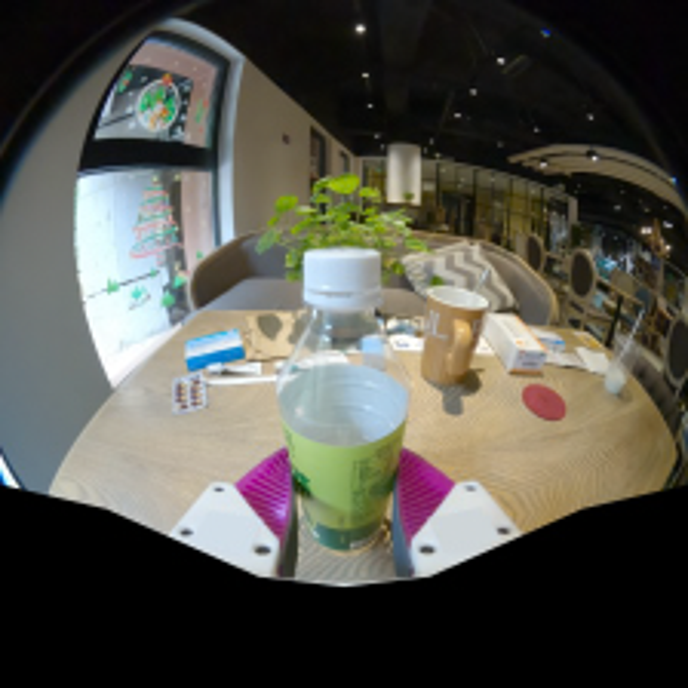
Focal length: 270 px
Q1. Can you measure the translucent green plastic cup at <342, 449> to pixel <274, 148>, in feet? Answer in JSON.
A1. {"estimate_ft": 8.8}

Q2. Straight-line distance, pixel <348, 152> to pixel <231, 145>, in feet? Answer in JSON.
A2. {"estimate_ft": 14.2}

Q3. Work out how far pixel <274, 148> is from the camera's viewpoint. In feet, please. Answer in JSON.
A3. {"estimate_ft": 6.3}

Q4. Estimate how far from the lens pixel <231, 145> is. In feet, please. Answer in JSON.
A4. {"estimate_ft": 4.2}

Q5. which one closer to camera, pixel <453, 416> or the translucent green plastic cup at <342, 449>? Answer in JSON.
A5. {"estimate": "translucent green plastic cup at <342, 449>"}

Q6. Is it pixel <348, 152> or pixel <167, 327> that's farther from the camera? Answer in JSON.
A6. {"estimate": "pixel <348, 152>"}

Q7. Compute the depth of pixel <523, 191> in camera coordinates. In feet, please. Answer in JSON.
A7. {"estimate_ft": 14.9}

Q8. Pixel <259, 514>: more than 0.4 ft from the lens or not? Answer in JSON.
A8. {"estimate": false}

